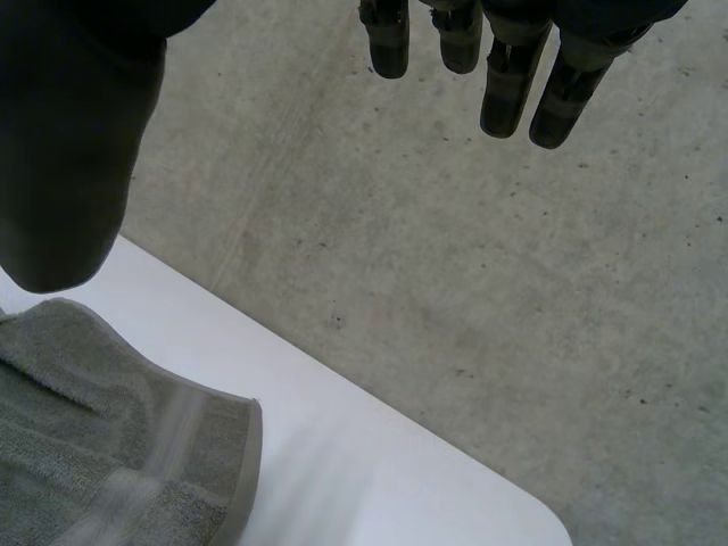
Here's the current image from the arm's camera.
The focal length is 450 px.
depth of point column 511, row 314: 64.6 cm
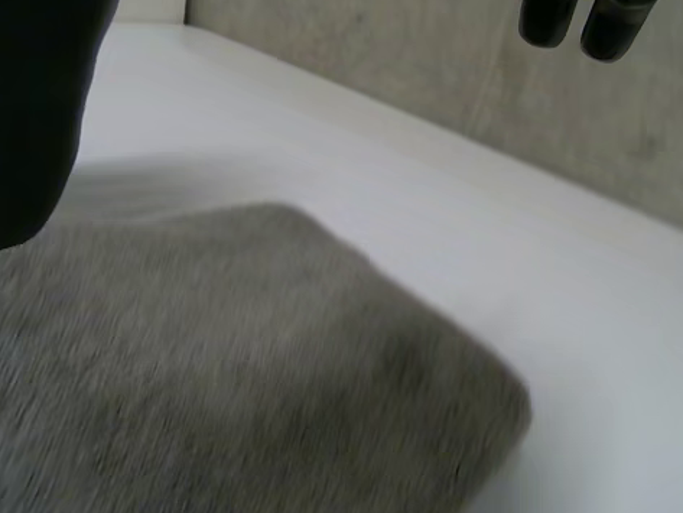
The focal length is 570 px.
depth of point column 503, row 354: 32.8 cm
